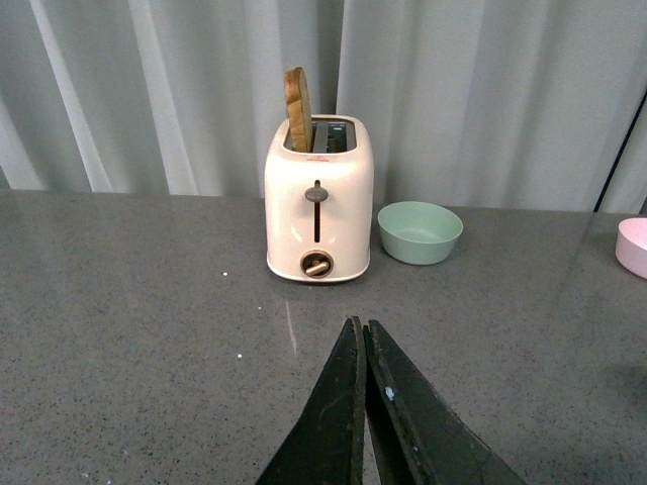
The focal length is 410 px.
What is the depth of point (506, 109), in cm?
63.4
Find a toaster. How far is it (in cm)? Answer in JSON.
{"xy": [317, 191], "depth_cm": 42.0}
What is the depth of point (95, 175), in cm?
72.4
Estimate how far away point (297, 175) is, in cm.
43.3
